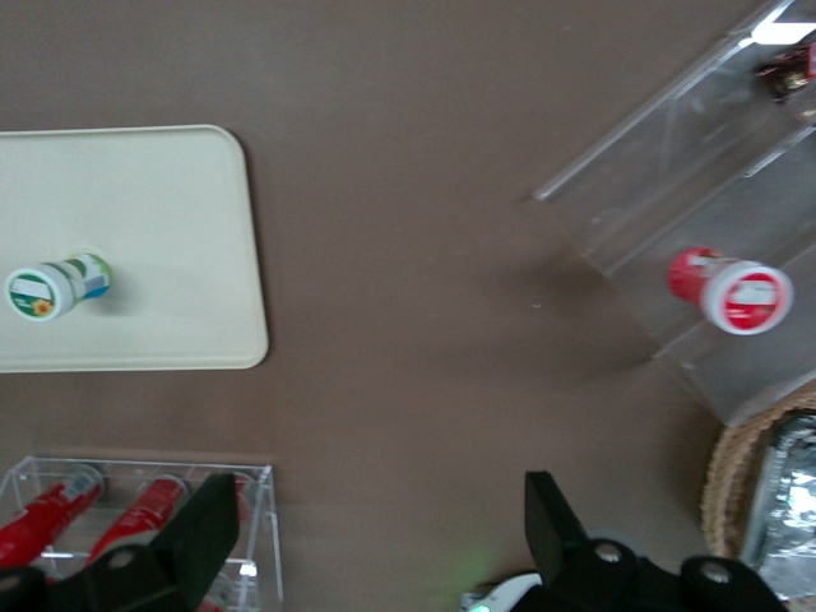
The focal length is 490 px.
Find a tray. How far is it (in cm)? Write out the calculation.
Pixel: (153, 205)
Endpoints: (130, 127), (134, 370)
Span in the image = √((134 − 130)² + (370 − 127)²) = 243 px
Physical span ≈ 27.4 cm
Distance = focal length × physical span / span in the image = 490 × 27.4 / 243 = 55.3 cm
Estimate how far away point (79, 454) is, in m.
0.622
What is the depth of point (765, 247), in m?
0.516
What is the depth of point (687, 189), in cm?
50.2
